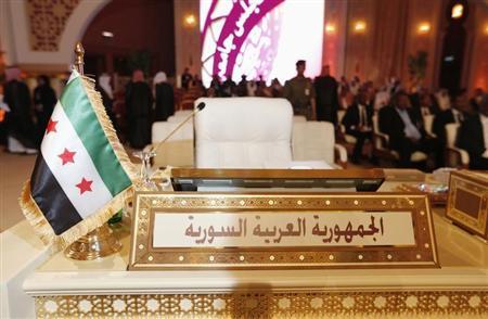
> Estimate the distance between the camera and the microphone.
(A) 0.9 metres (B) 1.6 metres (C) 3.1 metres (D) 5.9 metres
(B) 1.6 metres
